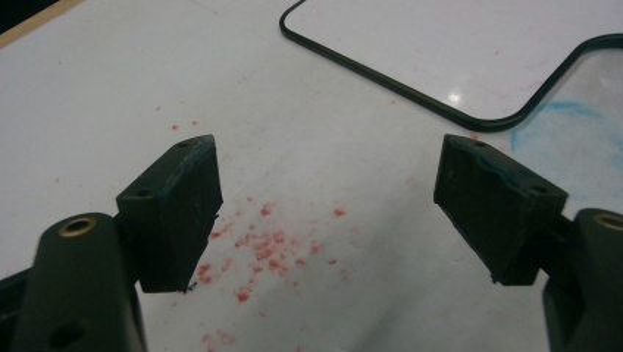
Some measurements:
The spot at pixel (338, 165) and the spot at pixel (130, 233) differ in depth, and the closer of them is the spot at pixel (130, 233).
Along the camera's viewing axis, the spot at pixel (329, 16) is 33.7 centimeters out.
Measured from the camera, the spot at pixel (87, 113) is 22.3 centimeters away.
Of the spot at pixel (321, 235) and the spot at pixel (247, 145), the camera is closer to the spot at pixel (321, 235).
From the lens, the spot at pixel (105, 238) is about 6.4 centimeters away.
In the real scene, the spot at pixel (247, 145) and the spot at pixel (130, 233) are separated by 16.3 centimeters, point to point.
